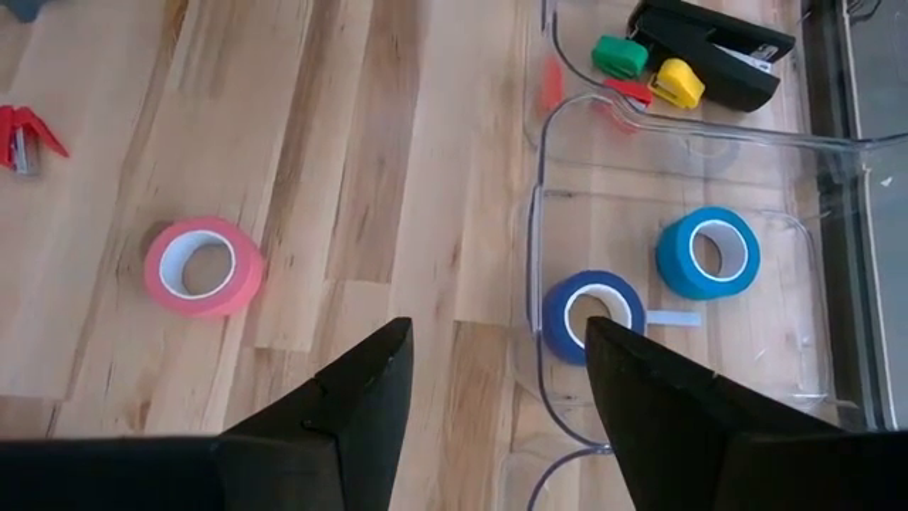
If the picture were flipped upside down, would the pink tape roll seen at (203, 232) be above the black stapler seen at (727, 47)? Yes
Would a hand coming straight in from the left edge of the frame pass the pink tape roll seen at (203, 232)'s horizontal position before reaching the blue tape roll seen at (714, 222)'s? Yes
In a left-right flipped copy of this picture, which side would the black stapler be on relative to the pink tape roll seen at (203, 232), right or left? Left
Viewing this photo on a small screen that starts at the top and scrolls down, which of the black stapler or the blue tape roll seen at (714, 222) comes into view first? The black stapler
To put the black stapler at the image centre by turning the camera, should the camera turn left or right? Right
